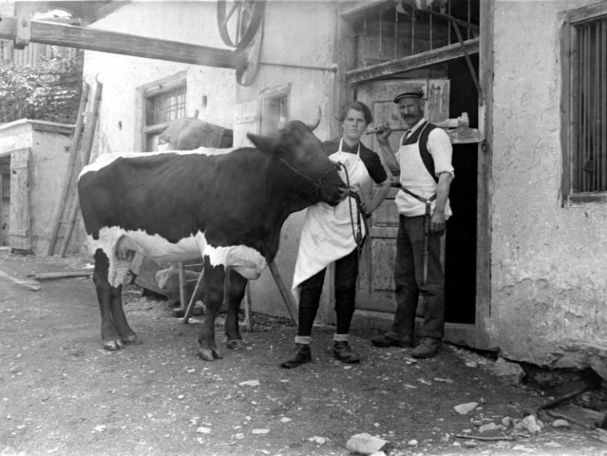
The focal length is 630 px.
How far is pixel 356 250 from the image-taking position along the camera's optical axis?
4.75 meters

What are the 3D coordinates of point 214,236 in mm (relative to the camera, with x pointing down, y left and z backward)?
(66, 697, -4921)

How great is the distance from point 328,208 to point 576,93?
188 cm

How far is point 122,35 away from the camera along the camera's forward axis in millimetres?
6214

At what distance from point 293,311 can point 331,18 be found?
2.93m

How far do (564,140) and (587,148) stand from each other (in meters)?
0.16

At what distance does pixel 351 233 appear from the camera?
15.4ft

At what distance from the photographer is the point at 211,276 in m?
4.88

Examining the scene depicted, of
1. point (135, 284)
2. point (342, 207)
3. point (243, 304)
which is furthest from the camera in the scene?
point (135, 284)

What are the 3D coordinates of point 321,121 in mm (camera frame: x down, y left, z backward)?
(-1067, -185, -6313)

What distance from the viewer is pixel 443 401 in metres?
4.06

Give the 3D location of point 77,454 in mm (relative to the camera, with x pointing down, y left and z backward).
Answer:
(1205, 1203, -3343)

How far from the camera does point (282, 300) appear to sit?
6.71 metres

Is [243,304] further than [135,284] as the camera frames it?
No

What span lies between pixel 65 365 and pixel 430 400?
2730mm

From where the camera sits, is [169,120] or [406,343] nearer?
[406,343]

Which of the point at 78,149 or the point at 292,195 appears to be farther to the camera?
the point at 78,149

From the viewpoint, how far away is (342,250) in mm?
4641

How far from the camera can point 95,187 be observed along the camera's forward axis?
5612 millimetres

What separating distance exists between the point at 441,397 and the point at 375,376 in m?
0.54

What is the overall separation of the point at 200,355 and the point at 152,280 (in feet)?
9.89

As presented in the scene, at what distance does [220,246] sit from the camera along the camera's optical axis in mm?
4906

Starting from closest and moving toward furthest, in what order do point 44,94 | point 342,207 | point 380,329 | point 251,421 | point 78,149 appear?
1. point 251,421
2. point 342,207
3. point 380,329
4. point 78,149
5. point 44,94
